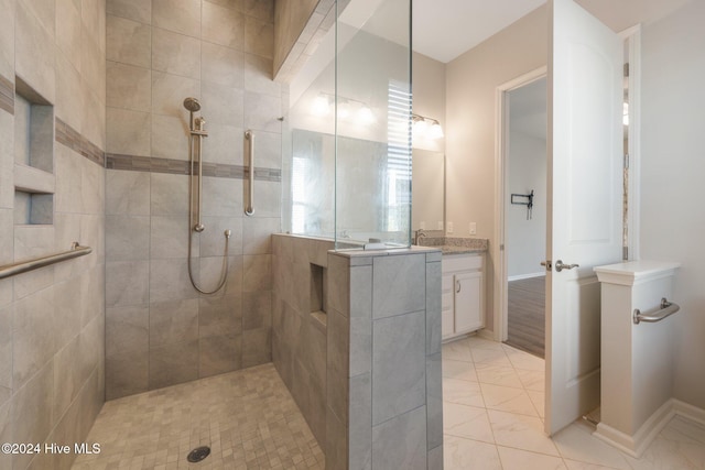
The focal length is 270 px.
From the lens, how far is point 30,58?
0.96m

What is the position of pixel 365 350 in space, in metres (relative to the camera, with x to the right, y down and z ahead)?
(0.05, 0.43, 1.01)

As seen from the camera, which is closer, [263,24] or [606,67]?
[606,67]

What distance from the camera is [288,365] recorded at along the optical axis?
73.1 inches

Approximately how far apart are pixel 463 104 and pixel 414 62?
69 cm

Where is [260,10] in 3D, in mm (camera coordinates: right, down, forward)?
(-731, -1786, 2178)

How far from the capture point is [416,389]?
44.6 inches

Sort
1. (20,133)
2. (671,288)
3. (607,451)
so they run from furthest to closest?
(671,288), (607,451), (20,133)

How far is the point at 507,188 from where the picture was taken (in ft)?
8.53

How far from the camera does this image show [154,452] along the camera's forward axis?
1.36m

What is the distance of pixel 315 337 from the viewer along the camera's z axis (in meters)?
1.40

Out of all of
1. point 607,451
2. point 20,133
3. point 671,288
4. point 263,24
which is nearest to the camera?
point 20,133

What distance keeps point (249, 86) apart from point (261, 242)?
4.05ft

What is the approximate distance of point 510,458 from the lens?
1334 mm

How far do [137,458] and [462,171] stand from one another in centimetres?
327

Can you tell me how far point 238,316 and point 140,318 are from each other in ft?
2.03

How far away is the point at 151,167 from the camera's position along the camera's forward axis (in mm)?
1862

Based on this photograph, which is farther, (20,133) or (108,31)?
(108,31)

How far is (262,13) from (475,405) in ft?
10.7

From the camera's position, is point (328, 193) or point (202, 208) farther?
point (202, 208)

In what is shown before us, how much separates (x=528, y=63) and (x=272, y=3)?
86.8 inches

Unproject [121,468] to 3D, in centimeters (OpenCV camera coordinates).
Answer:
(-107, 108, 127)

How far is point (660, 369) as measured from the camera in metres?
1.56
